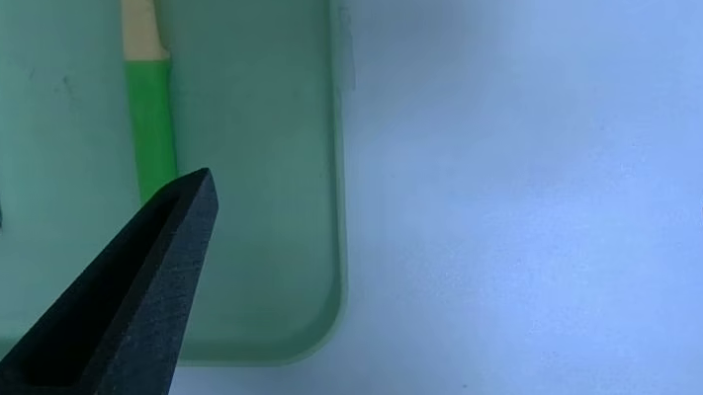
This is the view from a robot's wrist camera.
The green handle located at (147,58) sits 10 in from the camera.
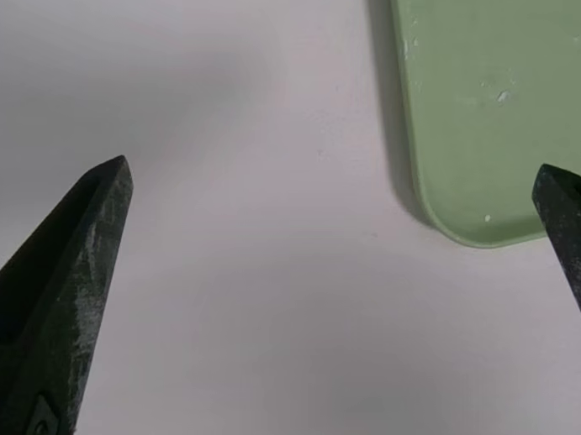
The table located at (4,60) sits 8 in from the camera.
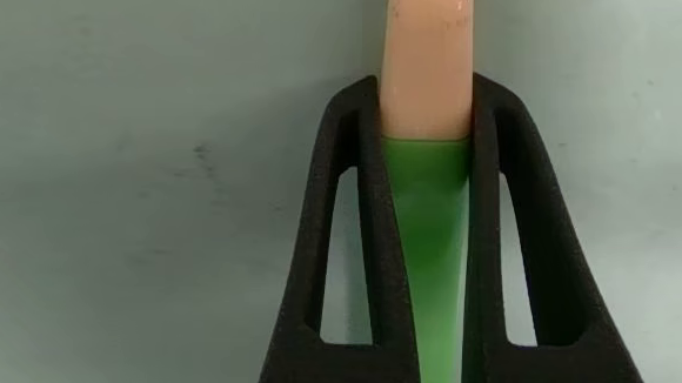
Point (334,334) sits 6 in from the camera.
